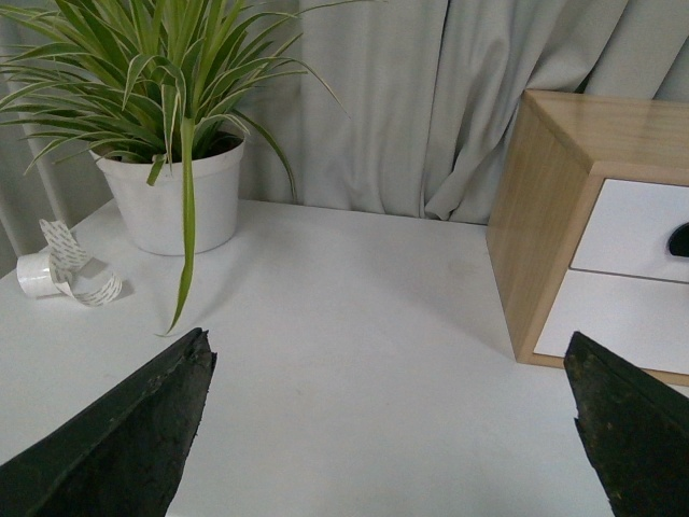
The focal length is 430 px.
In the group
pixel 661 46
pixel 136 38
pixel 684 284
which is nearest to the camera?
pixel 684 284

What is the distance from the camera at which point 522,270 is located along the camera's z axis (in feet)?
1.418

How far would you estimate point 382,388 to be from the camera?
387 mm

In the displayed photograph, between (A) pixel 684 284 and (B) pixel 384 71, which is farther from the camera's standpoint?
(B) pixel 384 71

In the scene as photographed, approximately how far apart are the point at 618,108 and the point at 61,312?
24.55 inches

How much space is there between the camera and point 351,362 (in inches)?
16.18

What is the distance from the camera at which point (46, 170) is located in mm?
582

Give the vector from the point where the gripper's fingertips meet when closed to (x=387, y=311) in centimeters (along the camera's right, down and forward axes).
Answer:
(3.7, 3.4, 37.5)

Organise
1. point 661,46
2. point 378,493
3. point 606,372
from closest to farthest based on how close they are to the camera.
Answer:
point 606,372 < point 378,493 < point 661,46

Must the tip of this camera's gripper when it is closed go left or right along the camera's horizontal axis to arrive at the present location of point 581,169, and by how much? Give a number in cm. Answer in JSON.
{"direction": "right", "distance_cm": 16.8}

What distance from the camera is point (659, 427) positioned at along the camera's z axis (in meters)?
0.071

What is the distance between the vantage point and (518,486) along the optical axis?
316 millimetres

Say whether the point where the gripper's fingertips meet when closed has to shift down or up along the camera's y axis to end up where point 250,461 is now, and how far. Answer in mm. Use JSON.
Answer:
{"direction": "down", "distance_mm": 129}

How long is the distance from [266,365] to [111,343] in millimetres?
151

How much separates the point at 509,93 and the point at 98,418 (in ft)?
1.835

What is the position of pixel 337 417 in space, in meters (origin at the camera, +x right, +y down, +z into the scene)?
(-0.006, 0.127, 0.358)

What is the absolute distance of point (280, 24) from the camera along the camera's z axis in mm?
475

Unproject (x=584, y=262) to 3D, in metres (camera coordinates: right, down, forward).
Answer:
(0.194, -0.002, 0.344)

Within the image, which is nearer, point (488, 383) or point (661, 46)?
point (488, 383)

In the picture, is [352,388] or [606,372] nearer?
[606,372]

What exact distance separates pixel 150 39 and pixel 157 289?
25.9 centimetres

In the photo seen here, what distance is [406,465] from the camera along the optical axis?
1.069 feet

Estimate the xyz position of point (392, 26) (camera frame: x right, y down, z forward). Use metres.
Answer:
(0.058, -0.285, 0.510)

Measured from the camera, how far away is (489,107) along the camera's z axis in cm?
52.1

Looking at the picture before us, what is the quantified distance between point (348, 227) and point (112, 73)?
346 mm

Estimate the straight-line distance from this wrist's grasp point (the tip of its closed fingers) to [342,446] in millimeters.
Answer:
265

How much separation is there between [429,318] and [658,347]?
0.209 metres
